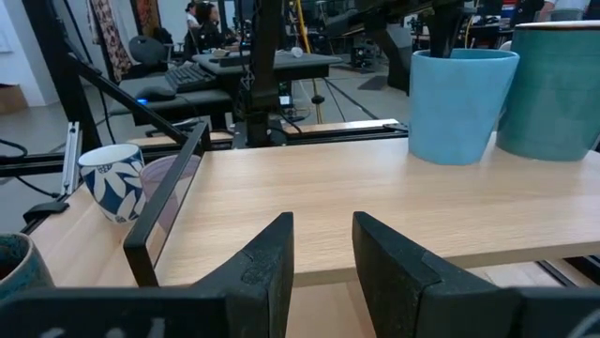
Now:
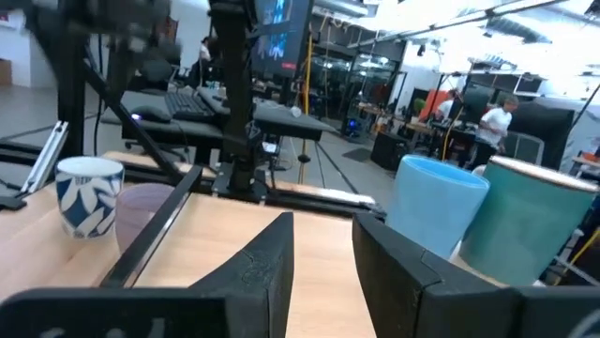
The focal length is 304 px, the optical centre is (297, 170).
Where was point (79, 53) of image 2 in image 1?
[63, 49]
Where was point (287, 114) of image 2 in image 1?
[288, 57]
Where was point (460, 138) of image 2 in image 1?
[482, 35]
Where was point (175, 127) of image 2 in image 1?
[181, 100]
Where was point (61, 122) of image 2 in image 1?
[72, 123]
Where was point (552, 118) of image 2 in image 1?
out of view
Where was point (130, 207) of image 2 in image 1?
[155, 180]
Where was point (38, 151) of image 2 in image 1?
[63, 156]
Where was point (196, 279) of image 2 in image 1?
[224, 226]
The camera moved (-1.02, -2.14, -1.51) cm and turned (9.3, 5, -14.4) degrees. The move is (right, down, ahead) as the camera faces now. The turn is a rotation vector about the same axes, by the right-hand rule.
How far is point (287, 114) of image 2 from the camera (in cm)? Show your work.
Match in image 1: (288, 57)
Lens distortion: small
Without the rotation = (288, 57) rotated by (-9.3, -5, 14.4) degrees = (284, 108)
Parallax in y = 108 - 114 = -6 px, too small to triangulate
Estimated depth ≈ 124.5 cm
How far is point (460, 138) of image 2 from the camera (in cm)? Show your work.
Match in image 1: (482, 35)
Lens distortion: small
Without the rotation = (482, 35) rotated by (-9.3, -5, 14.4) degrees = (460, 137)
Parallax in y = 137 - 138 = -1 px, too small to triangulate
Estimated depth ≈ 399.0 cm
